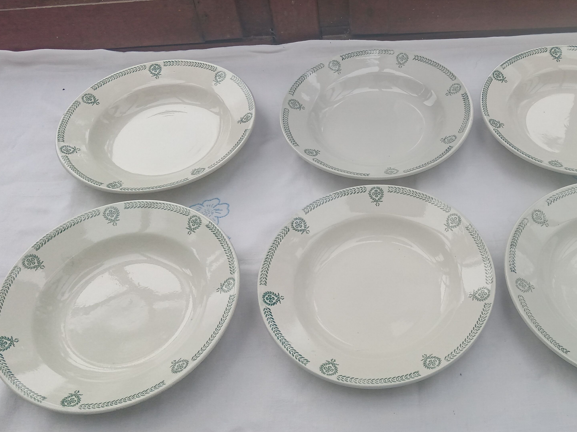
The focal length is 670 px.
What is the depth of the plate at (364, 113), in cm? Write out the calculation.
Opposite edges: (280, 114), (472, 113)
True size ≈ 23.6 cm
Size in the image = √((472 - 280)² + (114 - 113)²) = 192 px
Depth = focal length · true size / size in the image = 670 · 23.6 / 192 = 82.4 cm
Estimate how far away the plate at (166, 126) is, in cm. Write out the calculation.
Opposite edges: (56, 150), (254, 101)
True size ≈ 24.8 cm
Size in the image = √((254 - 56)² + (150 - 101)²) = 204 px
Depth = focal length · true size / size in the image = 670 · 24.8 / 204 = 81.5 cm
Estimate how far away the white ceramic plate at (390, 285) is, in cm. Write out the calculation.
Opposite edges: (258, 285), (495, 285)
True size ≈ 23.5 cm
Size in the image = 495 - 258 = 237 px
Depth = focal length · true size / size in the image = 670 · 23.5 / 237 = 66.4 cm
